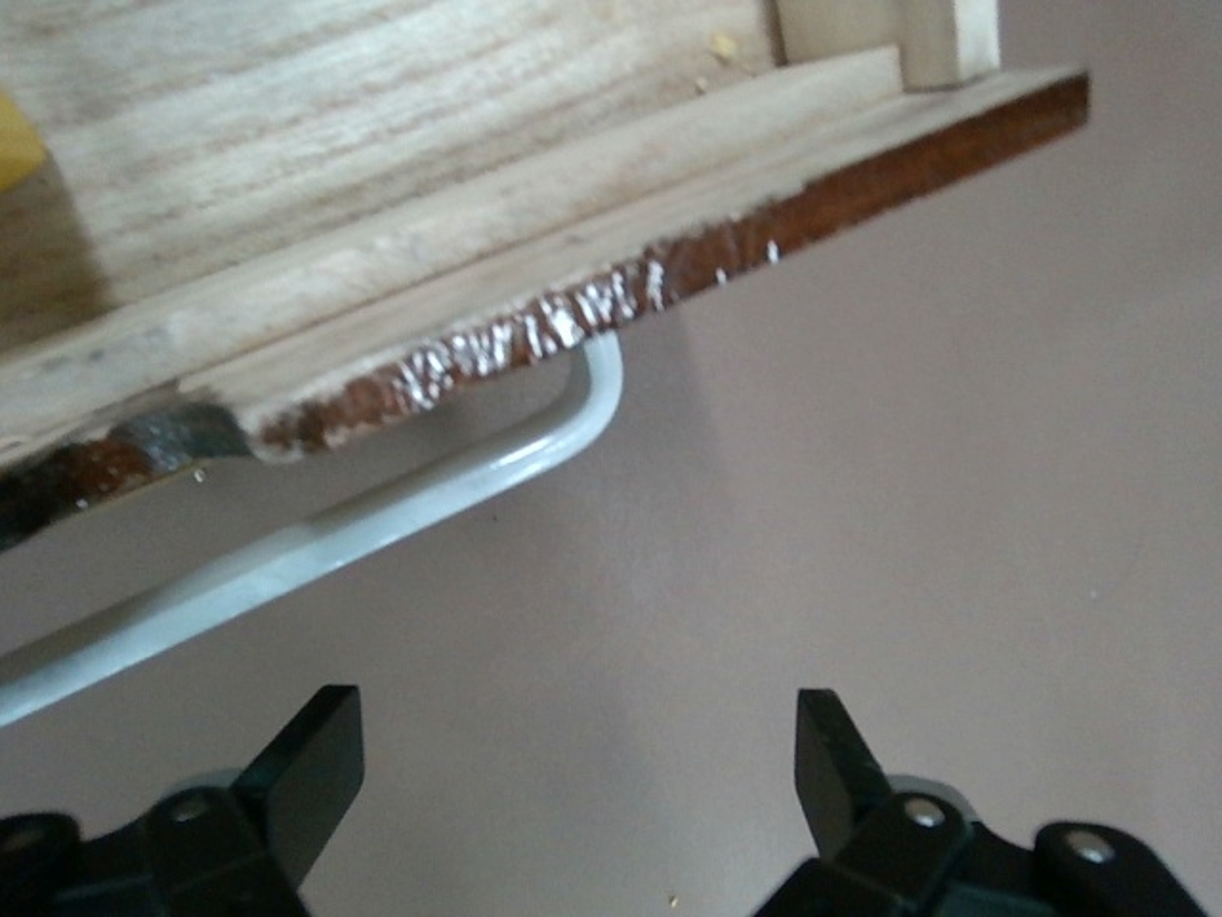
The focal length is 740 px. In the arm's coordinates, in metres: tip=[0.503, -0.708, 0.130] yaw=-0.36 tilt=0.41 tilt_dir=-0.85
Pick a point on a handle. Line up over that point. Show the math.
Handle: pixel (382, 526)
Spot straight below the gripper: (464, 541)
Error right in the picture ~ -0.033 m
Error up in the picture ~ 0.048 m
Picture right, in the arm's axes = (cos(yaw), sin(yaw)) = (cos(-0.36), sin(-0.36)) = (0.936, -0.352)
Picture up, in the arm's axes = (-sin(yaw), cos(yaw)) = (0.352, 0.936)
Move = error right * picture right + error up * picture up = -0.033 * (0.936, -0.352) + 0.048 * (0.352, 0.936) = (-0.014, 0.057) m
Goal = tip + move = (0.503, -0.708) + (-0.014, 0.057) = (0.489, -0.651) m
Length of the move = sqrt((-0.014)**2 + 0.057**2) = 0.059 m
Lined up to begin with (within 0.02 m)? 0.059 >= 0.02, so no
